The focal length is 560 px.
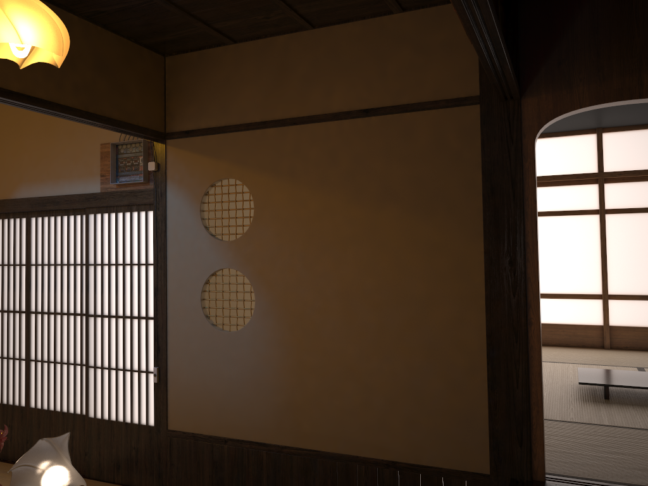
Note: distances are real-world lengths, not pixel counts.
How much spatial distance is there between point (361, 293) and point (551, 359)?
3.64m

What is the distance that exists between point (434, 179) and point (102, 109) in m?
2.03

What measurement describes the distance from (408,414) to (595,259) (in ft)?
28.0

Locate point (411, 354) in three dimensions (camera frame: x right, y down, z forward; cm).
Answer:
(50, 73, 319)

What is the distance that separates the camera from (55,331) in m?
4.37

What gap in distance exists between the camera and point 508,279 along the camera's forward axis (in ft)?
9.80

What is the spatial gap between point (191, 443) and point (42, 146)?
8.39 ft

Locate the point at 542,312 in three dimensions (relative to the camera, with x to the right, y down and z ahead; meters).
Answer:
(4.14, 1.63, 10.63)

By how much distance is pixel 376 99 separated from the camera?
3.32 metres

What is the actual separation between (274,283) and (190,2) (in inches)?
67.7

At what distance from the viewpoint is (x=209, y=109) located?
3797 millimetres

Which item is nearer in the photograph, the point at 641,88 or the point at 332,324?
the point at 641,88

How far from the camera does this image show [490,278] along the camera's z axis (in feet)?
9.92

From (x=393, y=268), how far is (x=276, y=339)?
35.3 inches

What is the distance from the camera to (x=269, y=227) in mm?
3583

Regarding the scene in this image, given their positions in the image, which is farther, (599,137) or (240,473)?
(599,137)

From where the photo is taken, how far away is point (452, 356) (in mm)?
3101

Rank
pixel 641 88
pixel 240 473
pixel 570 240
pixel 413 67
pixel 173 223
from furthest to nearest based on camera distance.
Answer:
pixel 570 240
pixel 173 223
pixel 240 473
pixel 413 67
pixel 641 88

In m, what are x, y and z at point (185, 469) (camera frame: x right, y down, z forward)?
(-0.94, 1.64, 3.78)

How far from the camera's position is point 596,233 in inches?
411

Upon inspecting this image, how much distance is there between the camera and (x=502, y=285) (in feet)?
9.84

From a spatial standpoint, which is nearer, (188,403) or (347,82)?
(347,82)

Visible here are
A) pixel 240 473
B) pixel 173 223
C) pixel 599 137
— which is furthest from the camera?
pixel 599 137
